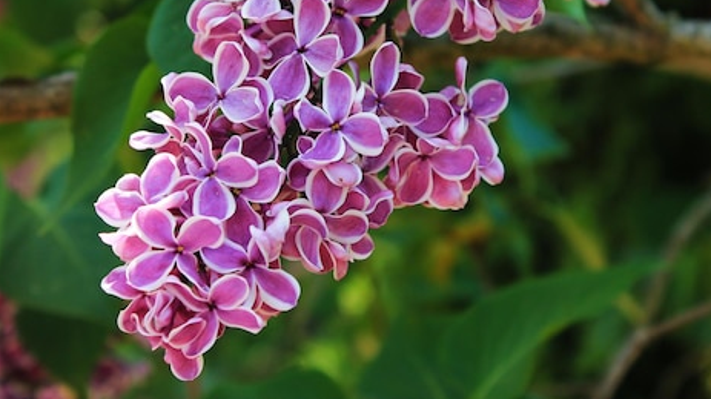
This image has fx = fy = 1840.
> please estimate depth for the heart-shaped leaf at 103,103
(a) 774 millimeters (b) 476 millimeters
(b)
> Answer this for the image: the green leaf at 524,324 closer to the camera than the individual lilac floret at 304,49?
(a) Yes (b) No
(b)
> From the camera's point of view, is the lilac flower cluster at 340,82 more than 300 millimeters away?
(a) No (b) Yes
(b)
